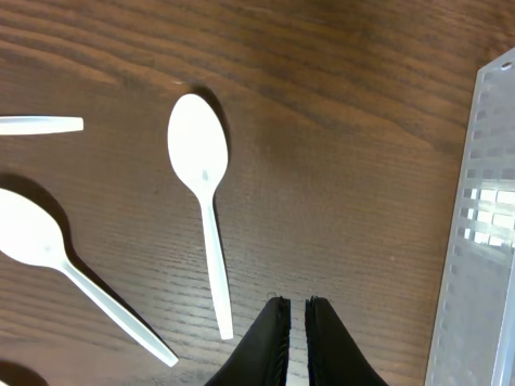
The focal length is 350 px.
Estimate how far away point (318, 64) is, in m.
0.24
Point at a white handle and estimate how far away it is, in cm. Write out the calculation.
Pixel: (213, 246)
Opposite edges: (206, 201), (227, 338)
Apparent size = √((227 − 206)² + (338 − 201)²) = 139 px
Actual size ≈ 9.9 cm
Distance = focal length × actual size ÷ apparent size = 350 × 9.9 ÷ 139 = 24.9 cm
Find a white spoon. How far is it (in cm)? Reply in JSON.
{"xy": [17, 227], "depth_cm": 22.4}
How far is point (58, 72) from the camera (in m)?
0.23
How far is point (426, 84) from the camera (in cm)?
25.1
